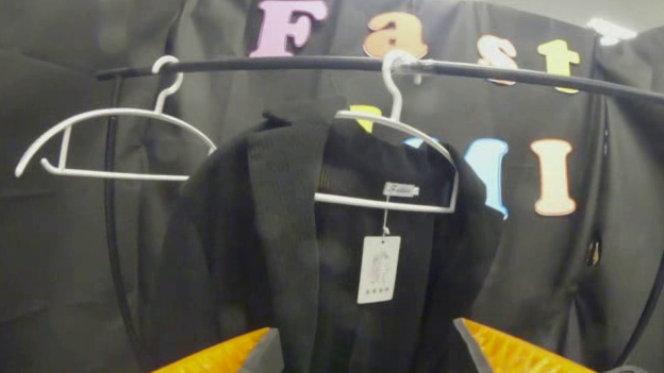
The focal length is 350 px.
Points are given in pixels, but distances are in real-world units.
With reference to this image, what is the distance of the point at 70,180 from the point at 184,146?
473mm

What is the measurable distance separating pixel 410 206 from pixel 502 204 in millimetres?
643

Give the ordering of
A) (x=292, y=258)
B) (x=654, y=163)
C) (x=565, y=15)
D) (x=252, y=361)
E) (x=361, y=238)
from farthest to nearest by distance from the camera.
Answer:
1. (x=565, y=15)
2. (x=654, y=163)
3. (x=361, y=238)
4. (x=292, y=258)
5. (x=252, y=361)

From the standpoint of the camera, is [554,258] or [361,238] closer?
[361,238]

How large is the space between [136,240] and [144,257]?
3.22 inches

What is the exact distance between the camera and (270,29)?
3.878 ft

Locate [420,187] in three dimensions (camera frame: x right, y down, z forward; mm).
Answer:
(114, 3, 426)

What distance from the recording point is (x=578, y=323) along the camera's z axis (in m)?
0.874

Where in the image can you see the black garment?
(321, 283)

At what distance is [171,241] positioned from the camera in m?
0.247

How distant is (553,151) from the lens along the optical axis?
0.869 m

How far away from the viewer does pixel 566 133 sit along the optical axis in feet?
2.847

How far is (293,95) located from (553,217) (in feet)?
3.183

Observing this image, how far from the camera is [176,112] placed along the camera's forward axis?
122.1 cm

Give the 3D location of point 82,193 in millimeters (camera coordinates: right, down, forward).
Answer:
(-789, 49, 860)

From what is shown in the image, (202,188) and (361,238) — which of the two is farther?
(361,238)

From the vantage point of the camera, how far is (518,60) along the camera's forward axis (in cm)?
94.5

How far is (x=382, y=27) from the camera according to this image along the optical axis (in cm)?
108.4
